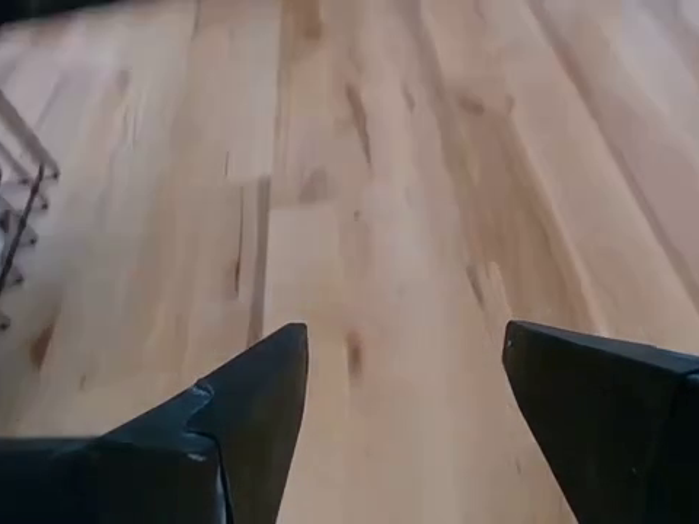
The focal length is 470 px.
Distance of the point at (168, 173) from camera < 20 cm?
No.
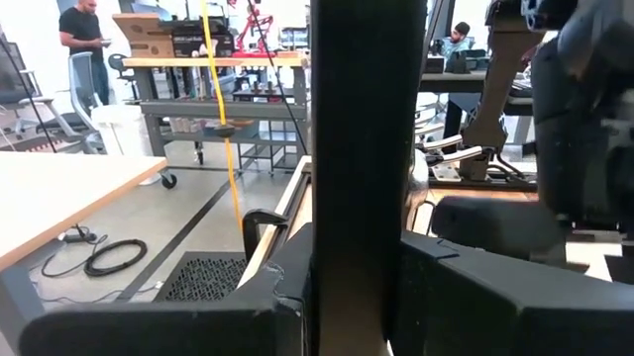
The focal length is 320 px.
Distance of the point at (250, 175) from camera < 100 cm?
No.
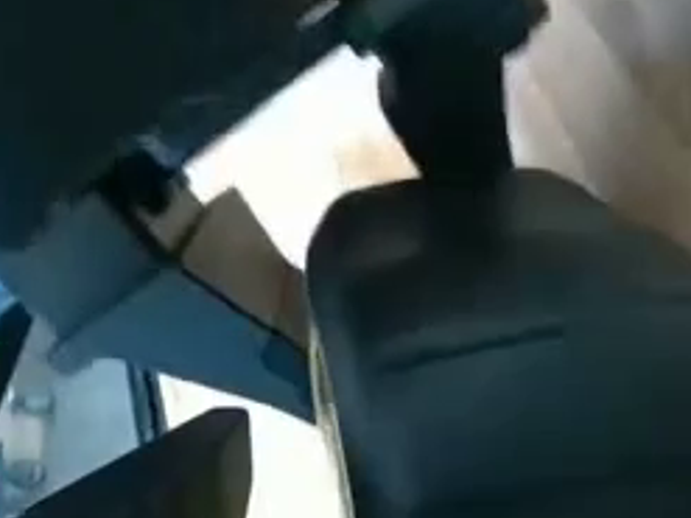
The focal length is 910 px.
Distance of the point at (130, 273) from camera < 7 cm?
No.
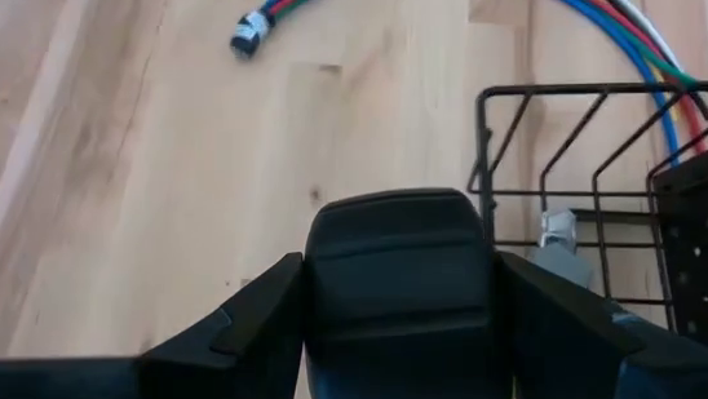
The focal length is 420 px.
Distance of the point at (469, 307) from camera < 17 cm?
Yes.
